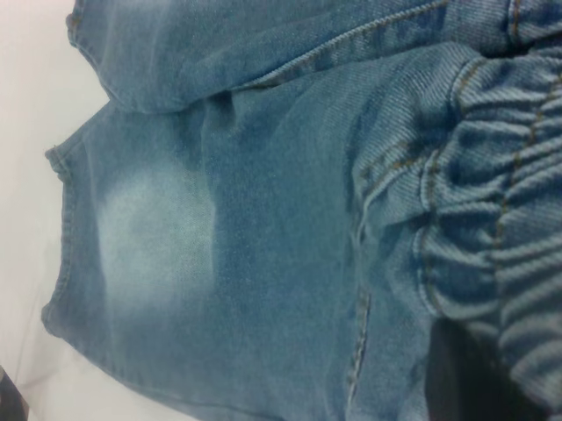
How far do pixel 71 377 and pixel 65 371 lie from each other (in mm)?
15

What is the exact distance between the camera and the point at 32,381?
1.812 feet

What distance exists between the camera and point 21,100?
625mm

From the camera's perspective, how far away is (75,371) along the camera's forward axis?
47.6 centimetres

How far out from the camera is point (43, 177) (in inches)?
22.04

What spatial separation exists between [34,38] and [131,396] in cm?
42.6

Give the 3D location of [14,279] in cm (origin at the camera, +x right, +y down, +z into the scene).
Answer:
(-29.6, 7.2, 61.0)

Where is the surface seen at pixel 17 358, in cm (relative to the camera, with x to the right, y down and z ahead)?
(-28.4, 15.7, 59.0)

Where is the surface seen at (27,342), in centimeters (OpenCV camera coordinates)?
(-26.1, 13.4, 56.7)

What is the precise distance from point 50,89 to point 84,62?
3.45 inches

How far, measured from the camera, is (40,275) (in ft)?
1.808

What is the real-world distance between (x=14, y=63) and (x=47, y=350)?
0.354 m

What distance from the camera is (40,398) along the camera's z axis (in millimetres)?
531

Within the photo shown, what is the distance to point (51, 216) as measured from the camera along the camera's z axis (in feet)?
1.761

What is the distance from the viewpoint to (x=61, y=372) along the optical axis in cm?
49.8

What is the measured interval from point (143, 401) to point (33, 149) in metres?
0.332

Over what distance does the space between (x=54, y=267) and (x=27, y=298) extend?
78 millimetres

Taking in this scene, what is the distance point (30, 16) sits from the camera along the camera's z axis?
62.1 centimetres
